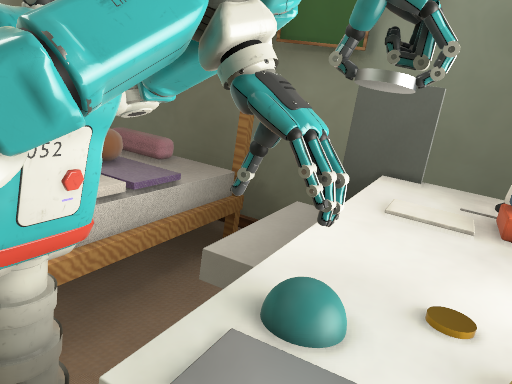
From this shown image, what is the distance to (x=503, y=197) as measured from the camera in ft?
7.677

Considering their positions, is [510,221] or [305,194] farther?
[305,194]

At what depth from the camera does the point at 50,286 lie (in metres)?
0.605

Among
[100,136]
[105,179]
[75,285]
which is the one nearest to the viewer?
[100,136]

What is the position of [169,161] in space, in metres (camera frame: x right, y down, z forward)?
(-0.559, -0.197, 2.639)

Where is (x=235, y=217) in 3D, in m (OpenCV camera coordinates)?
(-0.135, 0.168, 2.700)

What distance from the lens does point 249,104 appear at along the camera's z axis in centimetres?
27.4

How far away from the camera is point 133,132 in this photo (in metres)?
2.690

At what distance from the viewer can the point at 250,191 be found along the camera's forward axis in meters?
3.079

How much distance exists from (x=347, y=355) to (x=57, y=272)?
51.97 inches

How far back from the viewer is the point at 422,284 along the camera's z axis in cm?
68.4

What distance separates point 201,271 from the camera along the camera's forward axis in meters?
1.203

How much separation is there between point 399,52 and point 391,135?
1.411 meters

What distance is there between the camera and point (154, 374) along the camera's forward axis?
0.389 metres

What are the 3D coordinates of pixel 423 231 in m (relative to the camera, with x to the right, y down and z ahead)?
(0.403, 0.095, 0.984)

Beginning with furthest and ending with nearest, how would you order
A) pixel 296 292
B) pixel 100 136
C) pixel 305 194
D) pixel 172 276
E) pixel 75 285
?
pixel 305 194 > pixel 172 276 > pixel 75 285 > pixel 100 136 > pixel 296 292

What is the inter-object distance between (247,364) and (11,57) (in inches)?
13.44

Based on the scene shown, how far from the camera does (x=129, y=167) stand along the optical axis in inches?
83.37

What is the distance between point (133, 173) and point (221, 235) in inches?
38.76

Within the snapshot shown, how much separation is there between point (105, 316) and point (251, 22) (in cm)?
172.1

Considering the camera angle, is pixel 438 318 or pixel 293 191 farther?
pixel 293 191

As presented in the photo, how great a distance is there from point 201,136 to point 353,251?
2.549 meters

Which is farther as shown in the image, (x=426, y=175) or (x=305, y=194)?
(x=305, y=194)
